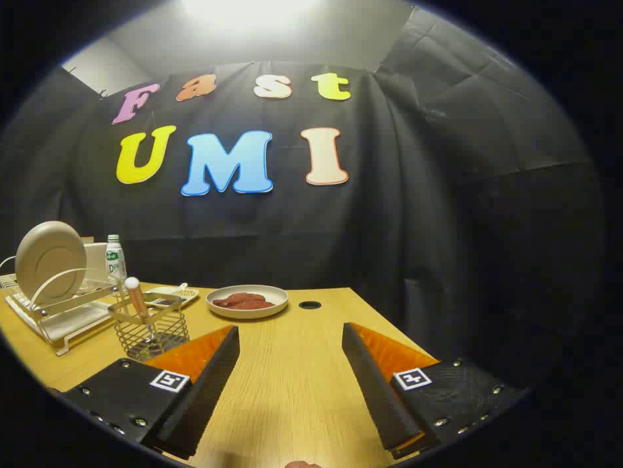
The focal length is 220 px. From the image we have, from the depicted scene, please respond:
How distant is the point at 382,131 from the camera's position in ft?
2.740

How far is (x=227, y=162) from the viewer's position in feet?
2.486

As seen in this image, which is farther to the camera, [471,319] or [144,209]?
[144,209]

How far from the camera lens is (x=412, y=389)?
5.6cm

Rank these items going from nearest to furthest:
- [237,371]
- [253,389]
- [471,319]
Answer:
[253,389] → [237,371] → [471,319]

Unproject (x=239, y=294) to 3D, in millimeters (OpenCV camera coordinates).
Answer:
(-181, 176, 508)

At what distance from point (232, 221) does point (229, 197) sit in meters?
0.107

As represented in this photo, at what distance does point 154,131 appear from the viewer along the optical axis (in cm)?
70.2

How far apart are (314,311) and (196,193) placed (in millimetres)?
649

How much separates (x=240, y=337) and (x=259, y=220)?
531mm

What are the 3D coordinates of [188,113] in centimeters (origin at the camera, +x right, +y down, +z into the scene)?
(-55.2, -65.7, 73.7)

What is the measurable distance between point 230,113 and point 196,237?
25.30 inches

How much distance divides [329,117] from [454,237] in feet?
2.525

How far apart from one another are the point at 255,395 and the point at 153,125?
3.914 feet

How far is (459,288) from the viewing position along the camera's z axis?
1.953ft

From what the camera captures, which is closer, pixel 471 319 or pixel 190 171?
pixel 471 319

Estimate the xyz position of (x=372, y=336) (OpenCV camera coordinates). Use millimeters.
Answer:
(40, 75, 121)

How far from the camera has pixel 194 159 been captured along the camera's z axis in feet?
2.411

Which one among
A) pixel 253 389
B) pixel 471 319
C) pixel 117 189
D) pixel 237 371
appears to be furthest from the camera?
pixel 117 189

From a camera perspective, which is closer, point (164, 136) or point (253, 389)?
point (253, 389)

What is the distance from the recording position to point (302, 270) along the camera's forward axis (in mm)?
775

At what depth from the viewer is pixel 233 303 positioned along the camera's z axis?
0.454m

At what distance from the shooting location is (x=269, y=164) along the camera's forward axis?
30.95 inches
